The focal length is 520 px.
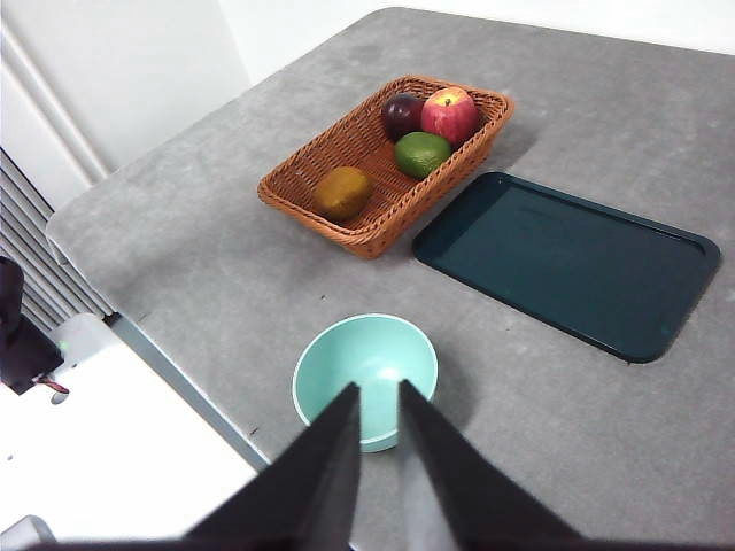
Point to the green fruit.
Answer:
[423,153]

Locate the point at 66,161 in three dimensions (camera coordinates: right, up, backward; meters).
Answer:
(-0.820, 0.298, -1.374)

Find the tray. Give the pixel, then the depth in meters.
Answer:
[567,264], 0.515 meters

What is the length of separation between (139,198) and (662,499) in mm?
725

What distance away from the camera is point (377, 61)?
89.9cm

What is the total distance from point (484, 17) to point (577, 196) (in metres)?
0.515

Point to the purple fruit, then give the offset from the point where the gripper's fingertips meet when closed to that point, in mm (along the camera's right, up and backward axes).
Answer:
(402, 115), offset (31, 229, -526)

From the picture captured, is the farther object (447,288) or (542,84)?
(542,84)

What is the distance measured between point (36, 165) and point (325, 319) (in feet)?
3.890

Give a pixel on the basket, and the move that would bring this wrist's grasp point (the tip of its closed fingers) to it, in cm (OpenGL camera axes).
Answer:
(300,194), offset (-9.7, 12.9, -52.5)

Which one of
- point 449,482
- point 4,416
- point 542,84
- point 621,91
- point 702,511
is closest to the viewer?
point 449,482

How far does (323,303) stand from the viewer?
55.0cm

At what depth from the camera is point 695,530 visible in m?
0.347

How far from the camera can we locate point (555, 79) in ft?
2.454

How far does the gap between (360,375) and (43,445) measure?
31.3 centimetres

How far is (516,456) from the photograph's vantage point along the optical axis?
404 millimetres

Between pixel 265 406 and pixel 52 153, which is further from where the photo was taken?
pixel 52 153

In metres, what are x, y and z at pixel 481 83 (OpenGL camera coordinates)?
(0.158, 0.288, -0.783)

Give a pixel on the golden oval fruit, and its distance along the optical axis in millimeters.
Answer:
[343, 192], 593 millimeters

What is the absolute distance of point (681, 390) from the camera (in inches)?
16.25

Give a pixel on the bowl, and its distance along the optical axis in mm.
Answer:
(343, 367), 464 mm

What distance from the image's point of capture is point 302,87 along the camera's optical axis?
2.917 feet

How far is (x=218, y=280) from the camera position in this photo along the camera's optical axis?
1.990ft
